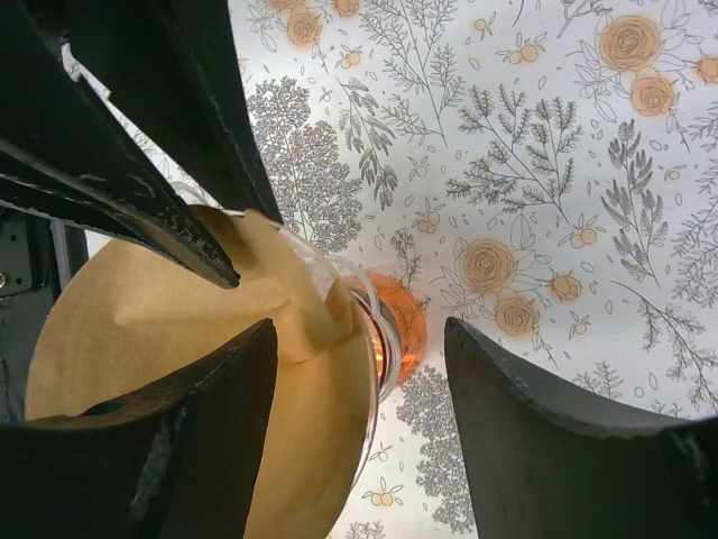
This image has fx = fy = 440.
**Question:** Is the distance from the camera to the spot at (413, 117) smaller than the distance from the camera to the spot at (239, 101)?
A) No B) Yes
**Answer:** A

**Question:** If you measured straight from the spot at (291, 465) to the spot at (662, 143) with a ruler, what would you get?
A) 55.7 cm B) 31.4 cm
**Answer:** B

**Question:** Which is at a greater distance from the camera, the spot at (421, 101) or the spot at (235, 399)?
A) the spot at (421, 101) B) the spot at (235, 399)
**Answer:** A

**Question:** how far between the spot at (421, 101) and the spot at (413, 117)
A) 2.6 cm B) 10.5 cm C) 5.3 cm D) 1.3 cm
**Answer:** D

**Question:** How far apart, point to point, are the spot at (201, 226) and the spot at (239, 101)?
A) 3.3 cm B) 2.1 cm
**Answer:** A

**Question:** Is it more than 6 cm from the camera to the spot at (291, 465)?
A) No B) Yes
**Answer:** B

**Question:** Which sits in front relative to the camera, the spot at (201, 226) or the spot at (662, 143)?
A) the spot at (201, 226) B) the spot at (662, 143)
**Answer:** A

